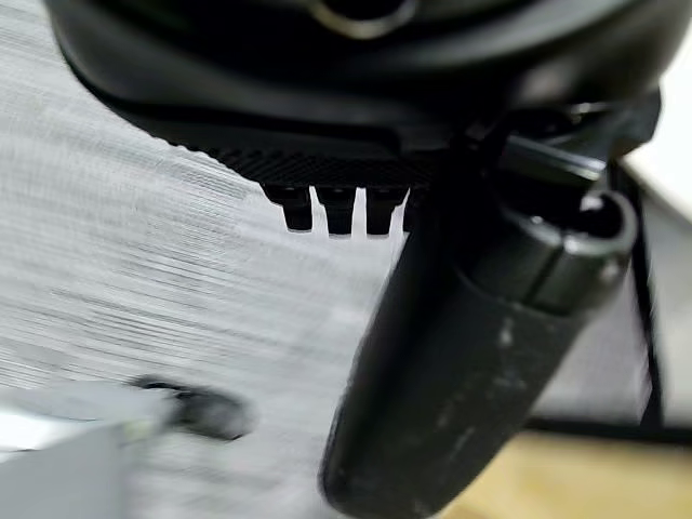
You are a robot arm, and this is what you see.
- Pixel (168,41) and pixel (169,245): which one is nearer to the camera?
= pixel (168,41)
- Tell me the distance between the camera and pixel (398,191). [cm] Just the number.
= 11.3
- How much farther into the scene does pixel (396,429) lie than pixel (606,163), in cm? Just the number.
= 2.2
- Looking at this photo, what's the depth of pixel (421,498), in cm? Just the number.
= 8.4
- Compute the norm of the vector from pixel (398,191) to pixel (382,202). [cm] Just the number.
= 1.3
- Find the distance between pixel (382,202) and the camera. [cm] Just the number.
= 12.5
